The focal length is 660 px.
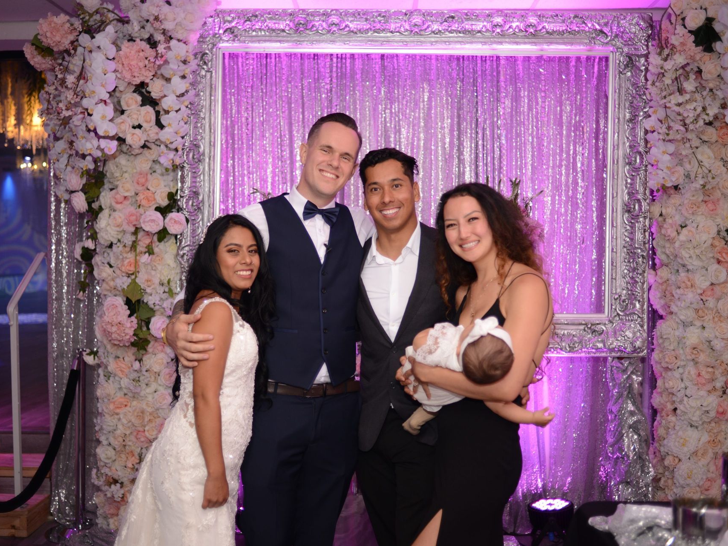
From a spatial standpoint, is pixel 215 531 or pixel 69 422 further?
pixel 69 422

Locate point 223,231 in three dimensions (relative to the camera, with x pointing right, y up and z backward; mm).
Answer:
(-492, 144, -2310)

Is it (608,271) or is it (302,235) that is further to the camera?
(608,271)

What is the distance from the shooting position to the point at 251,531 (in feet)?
7.78

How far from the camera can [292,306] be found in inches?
96.0

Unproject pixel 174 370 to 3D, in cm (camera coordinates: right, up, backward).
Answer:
(-100, -51, -347)

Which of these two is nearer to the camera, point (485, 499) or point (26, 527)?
point (485, 499)

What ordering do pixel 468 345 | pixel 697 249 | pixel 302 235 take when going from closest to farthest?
pixel 468 345
pixel 302 235
pixel 697 249

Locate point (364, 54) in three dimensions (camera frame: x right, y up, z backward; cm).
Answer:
(0, 128, -386)

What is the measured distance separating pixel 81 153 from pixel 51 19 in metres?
0.69

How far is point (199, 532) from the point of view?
2.07 meters

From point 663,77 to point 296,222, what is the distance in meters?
2.24

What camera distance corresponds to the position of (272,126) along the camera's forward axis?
3.87 metres

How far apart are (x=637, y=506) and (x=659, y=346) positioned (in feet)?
7.07

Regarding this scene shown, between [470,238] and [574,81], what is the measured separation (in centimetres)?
219

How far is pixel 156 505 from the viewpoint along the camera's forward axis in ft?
7.07

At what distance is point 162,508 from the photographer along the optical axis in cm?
212

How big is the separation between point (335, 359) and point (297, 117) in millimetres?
1904

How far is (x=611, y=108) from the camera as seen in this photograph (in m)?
3.66

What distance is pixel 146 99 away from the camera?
3471 mm

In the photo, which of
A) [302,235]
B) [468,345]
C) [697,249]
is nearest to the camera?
[468,345]

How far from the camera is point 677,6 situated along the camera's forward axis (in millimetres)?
3382

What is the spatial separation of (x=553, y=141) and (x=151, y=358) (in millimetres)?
2569
